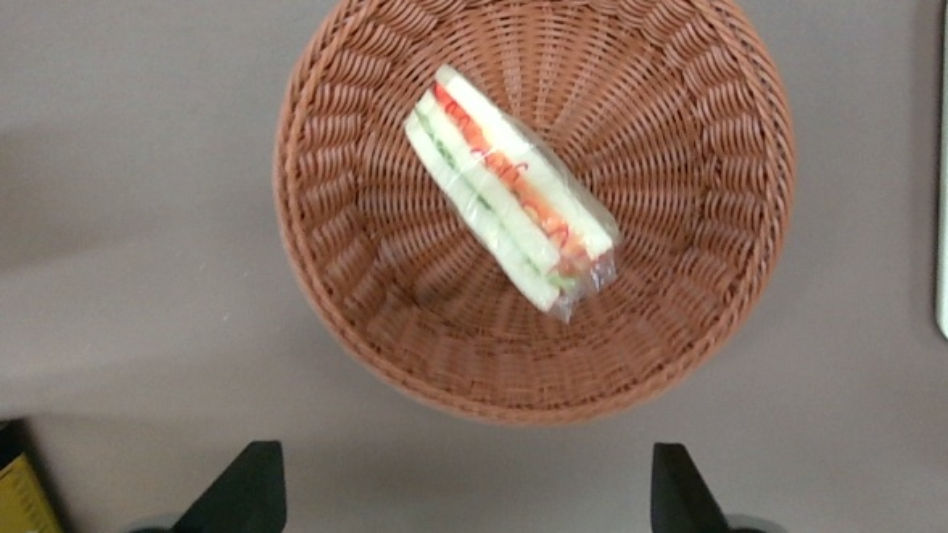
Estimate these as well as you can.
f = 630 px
Prompt: left or right to line up w/ the basket at (x=346, y=100)?
Response: Left

Prompt: how much further does the gripper need to advance to be level with the basket at (x=346, y=100)
A rough figure will do.
Response: 8 inches

Prompt: After a 12 inches push forward along its pointing axis, is the end effector still shy of the sandwich at (x=507, y=194)? Yes or no?
Response: No

Prompt: From the wrist cam's point of view, where is the sandwich at (x=507, y=194) relative to the gripper's aim, horizontally and vertically? A rough figure will do.
Response: Right: 0 inches, up: 2 inches

Prompt: vertical distance from gripper axis to the basket at (x=346, y=100) (end-effector frame)? A rough figure will do.
Response: Up: 4 inches

